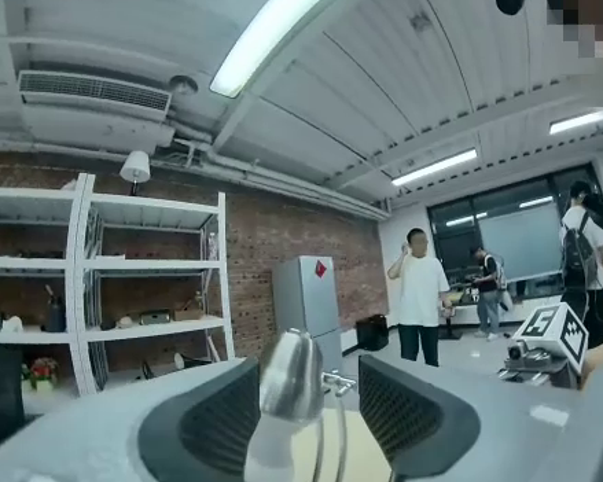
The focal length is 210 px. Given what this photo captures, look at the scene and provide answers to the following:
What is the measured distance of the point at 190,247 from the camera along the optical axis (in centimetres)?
184.9

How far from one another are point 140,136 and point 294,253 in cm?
211.6

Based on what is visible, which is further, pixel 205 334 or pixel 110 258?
pixel 205 334

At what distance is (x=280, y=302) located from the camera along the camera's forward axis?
216.8 cm

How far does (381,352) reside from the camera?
2.779 metres

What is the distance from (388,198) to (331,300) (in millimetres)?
2954

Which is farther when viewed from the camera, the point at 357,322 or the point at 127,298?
the point at 357,322

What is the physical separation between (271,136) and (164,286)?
1864mm

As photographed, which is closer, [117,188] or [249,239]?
[117,188]

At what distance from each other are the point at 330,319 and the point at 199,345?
4.370 feet

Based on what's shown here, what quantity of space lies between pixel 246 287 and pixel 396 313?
3441mm

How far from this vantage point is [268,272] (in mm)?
2394

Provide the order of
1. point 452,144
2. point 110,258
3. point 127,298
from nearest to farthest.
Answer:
1. point 110,258
2. point 127,298
3. point 452,144

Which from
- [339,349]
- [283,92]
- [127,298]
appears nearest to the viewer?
[127,298]

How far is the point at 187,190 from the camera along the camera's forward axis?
77.82 inches

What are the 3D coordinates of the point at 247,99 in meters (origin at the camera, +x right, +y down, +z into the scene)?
(-0.411, -1.105, 1.434)

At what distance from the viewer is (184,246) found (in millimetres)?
1815

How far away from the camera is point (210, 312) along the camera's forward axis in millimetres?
1840

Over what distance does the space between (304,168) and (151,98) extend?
2055mm

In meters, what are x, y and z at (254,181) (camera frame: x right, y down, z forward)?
(-0.536, -0.687, 2.334)

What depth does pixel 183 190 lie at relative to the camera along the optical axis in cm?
194.8

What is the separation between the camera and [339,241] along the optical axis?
3479 millimetres

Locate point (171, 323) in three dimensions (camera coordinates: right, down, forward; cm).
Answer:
(-87.3, 53.5, 117.7)
